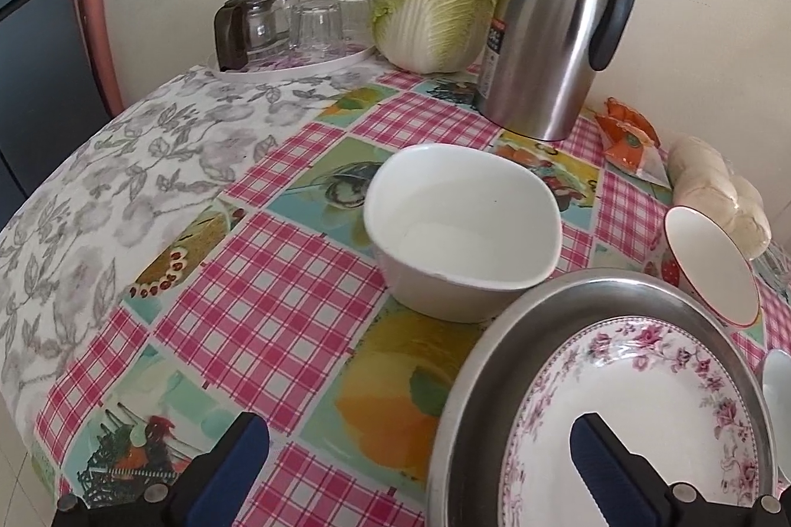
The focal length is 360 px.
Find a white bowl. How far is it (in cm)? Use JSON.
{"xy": [460, 238], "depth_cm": 25.8}
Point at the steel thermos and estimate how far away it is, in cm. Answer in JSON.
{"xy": [555, 26], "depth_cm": 24.8}
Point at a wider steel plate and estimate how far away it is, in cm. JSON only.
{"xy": [478, 380], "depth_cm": 14.4}
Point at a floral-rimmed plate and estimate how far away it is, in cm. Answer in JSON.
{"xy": [655, 409], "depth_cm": 17.3}
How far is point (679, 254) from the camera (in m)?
0.246
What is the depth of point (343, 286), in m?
0.230
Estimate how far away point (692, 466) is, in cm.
15.9
